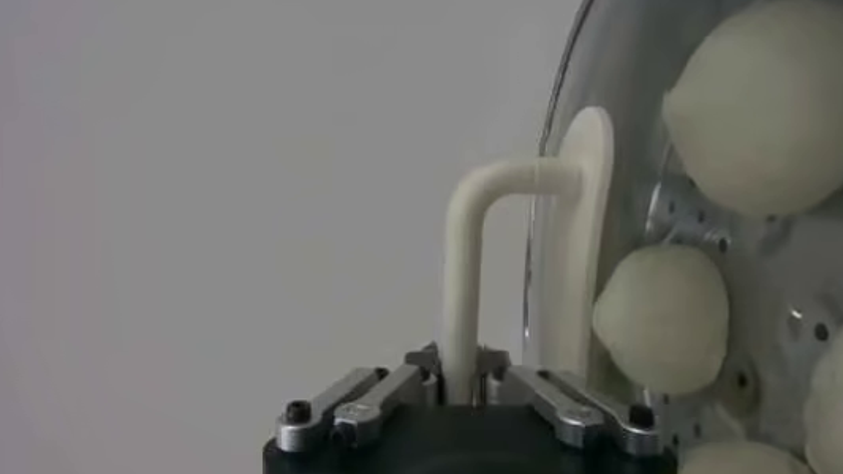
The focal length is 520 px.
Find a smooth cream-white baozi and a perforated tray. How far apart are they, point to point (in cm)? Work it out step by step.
Smooth cream-white baozi: pixel (660, 323), depth ≈ 23.7 cm
Perforated tray: pixel (815, 264), depth ≈ 19.5 cm
Difference in the image plane ≈ 5.0 cm
Depth difference = 23.7 - 19.5 = 4.2 cm
Distance = √(difference in the image plane² + depth difference²) = √(5.0² + 4.2²) = 6.5 cm
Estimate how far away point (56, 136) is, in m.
0.476
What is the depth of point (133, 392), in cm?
52.3
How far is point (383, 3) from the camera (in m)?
0.467
